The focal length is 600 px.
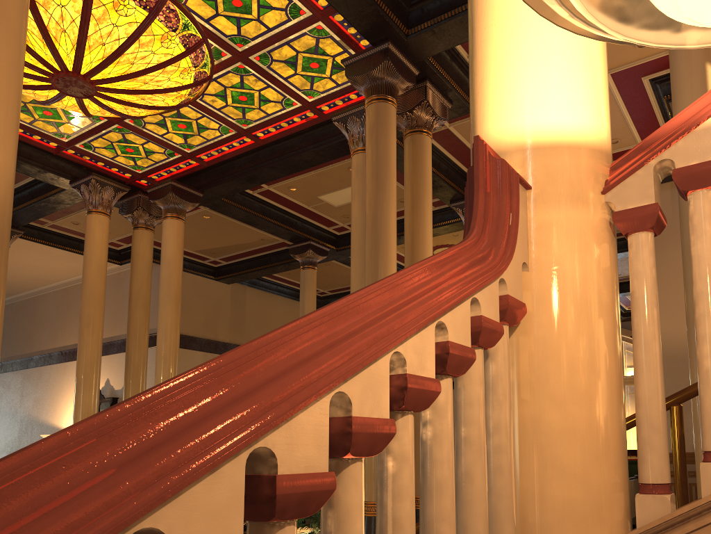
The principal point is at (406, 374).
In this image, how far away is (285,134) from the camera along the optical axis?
898cm

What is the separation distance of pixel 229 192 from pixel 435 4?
527 cm

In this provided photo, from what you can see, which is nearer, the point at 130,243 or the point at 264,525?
the point at 264,525

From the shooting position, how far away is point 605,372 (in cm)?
133

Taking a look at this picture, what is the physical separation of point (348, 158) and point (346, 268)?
5977mm

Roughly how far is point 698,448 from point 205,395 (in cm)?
519

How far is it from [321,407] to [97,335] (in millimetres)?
10093

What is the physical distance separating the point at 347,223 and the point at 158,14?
6.53 metres

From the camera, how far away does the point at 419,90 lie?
24.1 feet

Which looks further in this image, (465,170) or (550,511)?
(465,170)

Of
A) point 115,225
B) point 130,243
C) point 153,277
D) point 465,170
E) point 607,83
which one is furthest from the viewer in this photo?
point 153,277

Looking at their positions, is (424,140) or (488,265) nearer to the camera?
(488,265)

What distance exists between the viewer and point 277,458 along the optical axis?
25.1 inches

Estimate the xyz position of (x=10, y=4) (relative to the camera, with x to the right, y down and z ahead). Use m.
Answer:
(-2.23, -2.07, 3.38)

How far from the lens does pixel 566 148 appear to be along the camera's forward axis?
4.48 ft

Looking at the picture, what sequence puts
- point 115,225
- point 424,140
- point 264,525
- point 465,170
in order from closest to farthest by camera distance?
point 264,525
point 424,140
point 465,170
point 115,225

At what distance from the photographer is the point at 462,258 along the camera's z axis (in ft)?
3.73

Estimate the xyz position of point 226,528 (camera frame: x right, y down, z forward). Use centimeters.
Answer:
(-17, 15, 57)

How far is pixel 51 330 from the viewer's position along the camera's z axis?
16926 millimetres

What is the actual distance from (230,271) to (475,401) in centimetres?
1508

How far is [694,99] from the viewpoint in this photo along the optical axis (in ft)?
17.3

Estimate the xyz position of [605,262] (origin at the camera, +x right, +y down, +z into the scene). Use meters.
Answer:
(0.45, -0.25, 1.37)

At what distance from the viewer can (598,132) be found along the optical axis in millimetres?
1406
